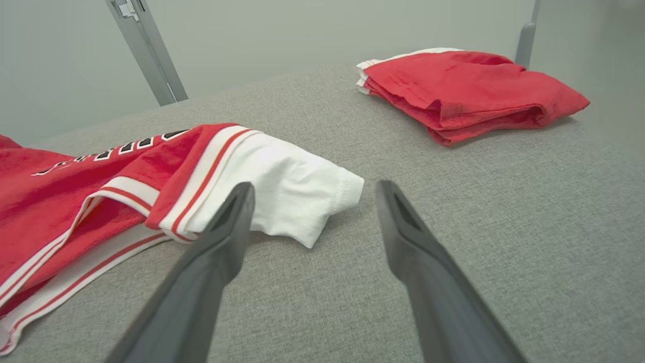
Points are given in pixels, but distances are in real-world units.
* **measured distance pixel (x=88, y=160) to pixel (x=268, y=324):** 20cm
* **pixel (x=164, y=239) camera depth:** 23cm
* **farther target (pixel (x=83, y=270), pixel (x=268, y=324)):** pixel (x=83, y=270)
* **measured depth of pixel (x=332, y=174):** 21cm
* **pixel (x=463, y=146) observed depth:** 27cm
* **pixel (x=384, y=287) depth from viewpoint:** 19cm
* **camera depth of pixel (x=88, y=160):** 24cm
